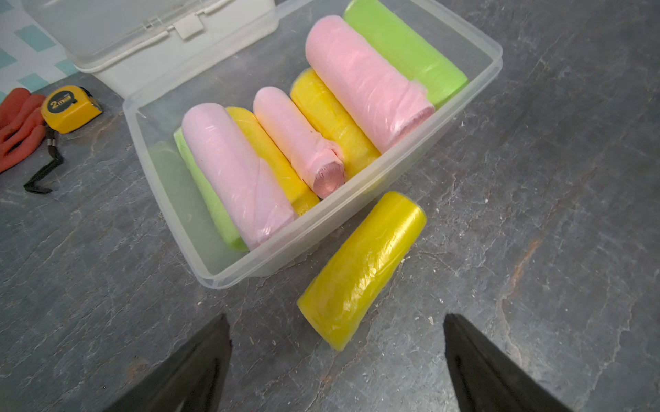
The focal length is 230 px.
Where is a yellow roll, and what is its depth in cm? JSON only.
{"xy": [340, 295], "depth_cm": 17.9}
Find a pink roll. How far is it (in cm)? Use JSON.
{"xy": [386, 102], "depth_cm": 18.8}
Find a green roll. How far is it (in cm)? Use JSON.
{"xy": [232, 239], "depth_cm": 20.4}
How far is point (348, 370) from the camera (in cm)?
20.1
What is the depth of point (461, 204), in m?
0.247
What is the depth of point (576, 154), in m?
0.257
